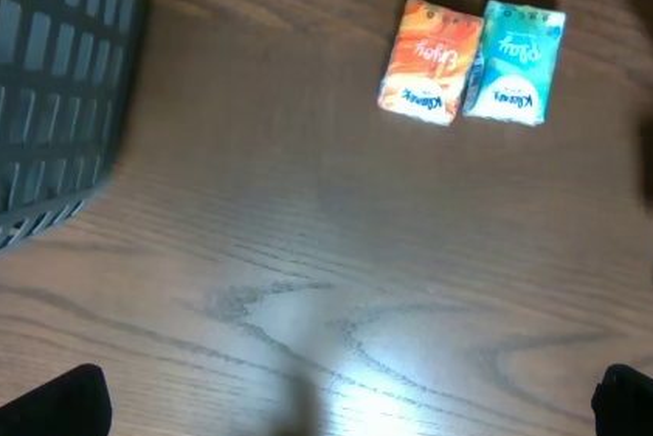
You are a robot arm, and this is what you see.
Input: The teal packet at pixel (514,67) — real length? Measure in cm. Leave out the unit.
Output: 7.3
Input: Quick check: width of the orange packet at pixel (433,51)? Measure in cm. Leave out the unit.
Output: 5.0
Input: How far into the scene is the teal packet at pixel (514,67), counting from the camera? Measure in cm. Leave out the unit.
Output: 32.5
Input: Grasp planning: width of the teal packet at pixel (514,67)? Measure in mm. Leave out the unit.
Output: 50
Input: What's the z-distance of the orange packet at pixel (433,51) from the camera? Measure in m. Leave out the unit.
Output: 0.331
